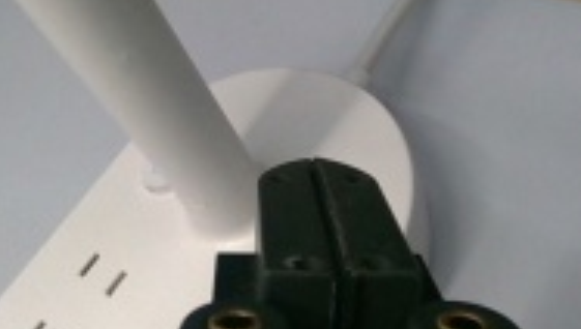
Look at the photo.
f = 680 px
Is point (243, 228) more than 0.08 meters from where the picture was taken? (yes/no) Yes.
Now find how far point (327, 23) is from point (38, 128). No need to be exact. Approximately 0.13 meters.
Need depth of point (23, 119) from the camera. No need to be exact. Approximately 0.29 meters.
I'm wondering how far point (374, 63) is from point (489, 147). No need to be exact. Approximately 0.05 meters.
Give the depth of point (374, 63) relative to the camera. No need to be exact. Approximately 0.23 meters.
Given 0.16 meters, is point (427, 113) nearer the camera than that? (yes/no) No.
What's the depth to point (489, 147)? No need to be exact. Approximately 0.21 meters.
